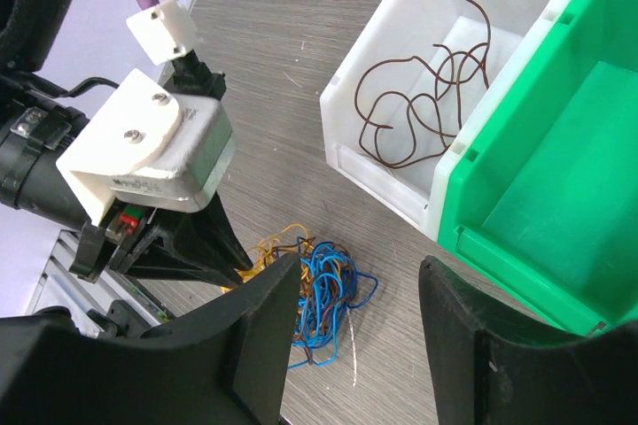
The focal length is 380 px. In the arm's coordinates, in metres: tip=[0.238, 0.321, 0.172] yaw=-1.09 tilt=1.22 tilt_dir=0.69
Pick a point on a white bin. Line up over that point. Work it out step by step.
White bin: at (412, 24)
Spot straight below the gripper: (464, 294)
Error right in the image: about -0.008 m
Error up in the image: about 0.199 m
Image right, in the arm's axes = (cos(yaw), sin(yaw)) = (cos(-1.09), sin(-1.09)) = (0.462, -0.887)
Image up, in the arm's axes = (-sin(yaw), cos(yaw)) = (0.887, 0.462)
Move = error right * image right + error up * image up = -0.008 * (0.462, -0.887) + 0.199 * (0.887, 0.462) = (0.173, 0.099) m
New position = tip + move = (0.238, 0.321) + (0.173, 0.099) = (0.411, 0.420) m
Distance to move = sqrt(0.173^2 + 0.099^2) = 0.199 m
Lined up already (within 0.02 m)? 0.199 >= 0.02, so no
